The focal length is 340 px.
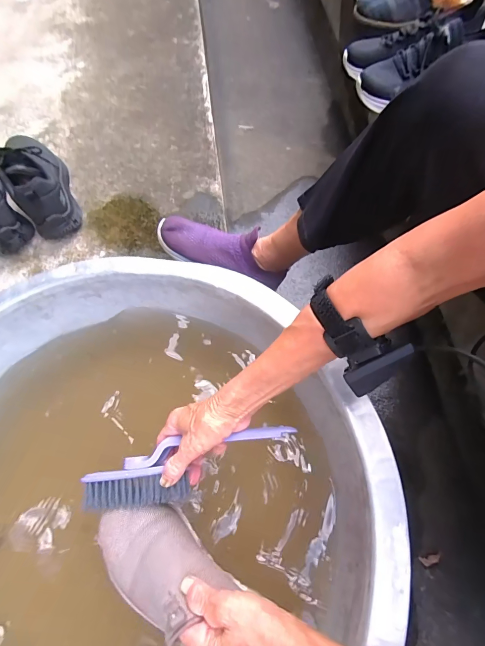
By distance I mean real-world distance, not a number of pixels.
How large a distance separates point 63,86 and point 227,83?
18.71 inches

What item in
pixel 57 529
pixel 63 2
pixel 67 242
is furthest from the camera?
pixel 63 2

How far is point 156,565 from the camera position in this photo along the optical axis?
338mm

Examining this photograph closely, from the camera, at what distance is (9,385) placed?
0.491m

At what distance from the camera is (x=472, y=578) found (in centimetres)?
53.4

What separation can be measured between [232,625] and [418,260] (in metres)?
0.331

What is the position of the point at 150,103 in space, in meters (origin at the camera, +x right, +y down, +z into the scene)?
(-0.229, -0.546, 0.889)

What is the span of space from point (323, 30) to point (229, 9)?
39.8 centimetres

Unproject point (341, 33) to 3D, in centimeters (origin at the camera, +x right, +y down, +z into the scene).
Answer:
(27.0, -77.7, 94.6)

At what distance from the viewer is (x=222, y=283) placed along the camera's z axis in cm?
44.0

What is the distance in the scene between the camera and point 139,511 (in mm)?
381

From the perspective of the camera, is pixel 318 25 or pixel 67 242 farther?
pixel 318 25

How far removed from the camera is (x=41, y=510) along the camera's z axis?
1.366ft

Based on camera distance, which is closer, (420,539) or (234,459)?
(234,459)

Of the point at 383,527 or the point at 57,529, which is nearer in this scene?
the point at 383,527

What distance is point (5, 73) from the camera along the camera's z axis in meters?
0.975

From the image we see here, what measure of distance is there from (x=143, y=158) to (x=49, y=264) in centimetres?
33.1

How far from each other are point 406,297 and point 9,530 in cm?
50.9

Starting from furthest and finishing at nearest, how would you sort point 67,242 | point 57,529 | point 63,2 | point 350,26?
point 63,2, point 350,26, point 67,242, point 57,529

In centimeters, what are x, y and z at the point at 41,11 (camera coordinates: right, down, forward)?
(-59.4, -92.1, 108.2)

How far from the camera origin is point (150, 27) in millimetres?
1088

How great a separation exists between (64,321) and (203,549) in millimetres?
358

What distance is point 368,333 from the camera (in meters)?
0.287
